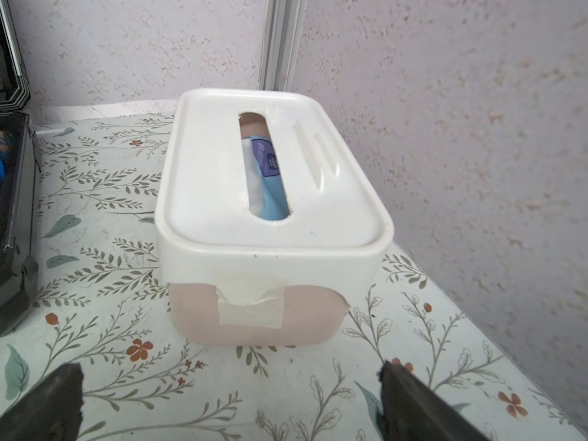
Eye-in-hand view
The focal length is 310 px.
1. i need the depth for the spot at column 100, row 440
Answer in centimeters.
about 14.4 cm
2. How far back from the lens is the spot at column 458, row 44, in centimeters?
about 28.7 cm
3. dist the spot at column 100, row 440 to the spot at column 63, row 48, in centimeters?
about 41.7 cm
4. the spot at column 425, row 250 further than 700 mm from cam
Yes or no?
no
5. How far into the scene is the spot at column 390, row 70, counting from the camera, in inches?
about 13.6 in
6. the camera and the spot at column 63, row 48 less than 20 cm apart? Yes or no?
no
